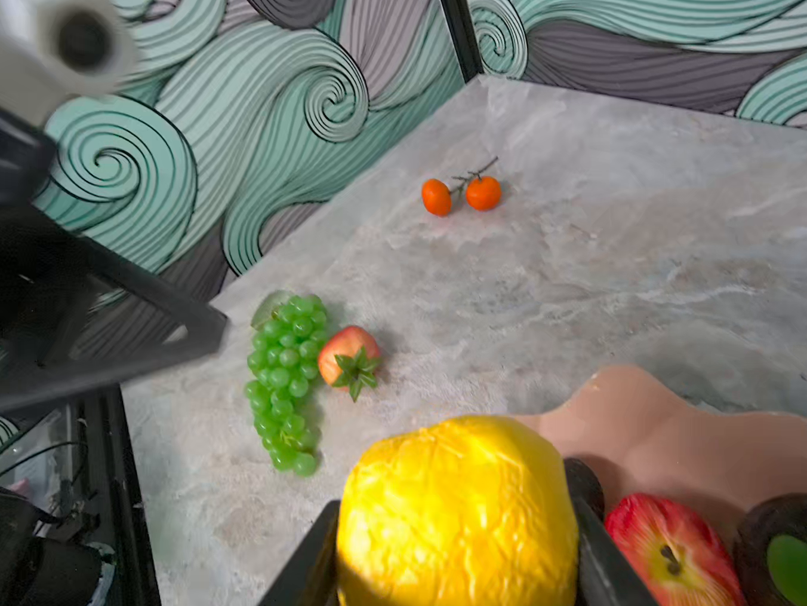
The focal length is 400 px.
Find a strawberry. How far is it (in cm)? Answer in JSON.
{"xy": [349, 355], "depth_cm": 36.7}
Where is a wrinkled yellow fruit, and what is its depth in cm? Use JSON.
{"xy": [461, 535], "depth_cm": 7.0}
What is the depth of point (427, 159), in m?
0.61
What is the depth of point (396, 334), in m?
0.42
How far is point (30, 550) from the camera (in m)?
0.31
